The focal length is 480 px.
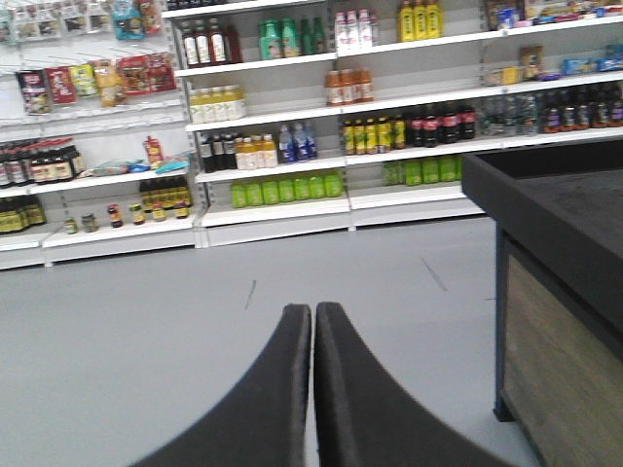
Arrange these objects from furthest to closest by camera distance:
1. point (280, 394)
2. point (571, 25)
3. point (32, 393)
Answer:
point (571, 25), point (32, 393), point (280, 394)

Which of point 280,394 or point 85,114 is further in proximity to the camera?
point 85,114

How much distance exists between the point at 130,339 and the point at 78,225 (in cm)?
130.7

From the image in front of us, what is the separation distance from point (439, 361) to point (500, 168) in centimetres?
73.6

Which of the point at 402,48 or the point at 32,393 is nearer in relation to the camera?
the point at 32,393

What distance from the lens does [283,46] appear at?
260.1 cm

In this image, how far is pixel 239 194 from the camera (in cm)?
294.8

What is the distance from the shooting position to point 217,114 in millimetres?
2687

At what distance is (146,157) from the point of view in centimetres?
309.4

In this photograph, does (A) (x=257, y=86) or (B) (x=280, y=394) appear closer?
(B) (x=280, y=394)

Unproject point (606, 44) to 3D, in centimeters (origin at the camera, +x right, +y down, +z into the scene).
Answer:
(177.0, -104.5, 287.5)

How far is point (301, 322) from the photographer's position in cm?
10.4

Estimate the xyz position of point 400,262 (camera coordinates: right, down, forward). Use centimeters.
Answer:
(44.9, 21.0, 236.5)

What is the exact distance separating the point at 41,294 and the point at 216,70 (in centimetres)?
146.9

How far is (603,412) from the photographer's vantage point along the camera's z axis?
0.805 m

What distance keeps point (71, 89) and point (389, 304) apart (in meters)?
2.259

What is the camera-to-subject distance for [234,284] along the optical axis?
2.331 m

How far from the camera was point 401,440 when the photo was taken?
0.065 m

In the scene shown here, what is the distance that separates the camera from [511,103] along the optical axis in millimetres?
2800

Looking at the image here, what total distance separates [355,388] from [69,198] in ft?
11.191

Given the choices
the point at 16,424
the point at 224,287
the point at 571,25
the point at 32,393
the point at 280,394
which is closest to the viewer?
the point at 280,394

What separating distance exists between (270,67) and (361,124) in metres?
0.653

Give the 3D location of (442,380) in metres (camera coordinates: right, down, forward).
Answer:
(0.417, 0.506, 1.516)
